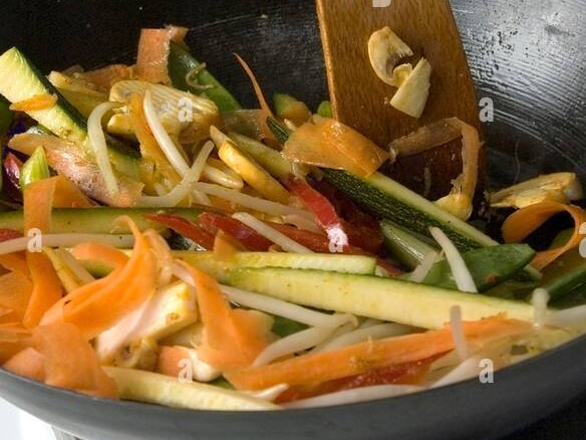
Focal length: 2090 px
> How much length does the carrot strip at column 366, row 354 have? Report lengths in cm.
around 10.1cm
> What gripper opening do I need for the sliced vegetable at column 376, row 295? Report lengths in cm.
Maybe 1.4cm.
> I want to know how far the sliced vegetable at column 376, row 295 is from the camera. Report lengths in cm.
Roughly 72.9cm.
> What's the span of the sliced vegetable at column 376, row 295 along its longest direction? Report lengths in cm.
Looks like 10.6cm.
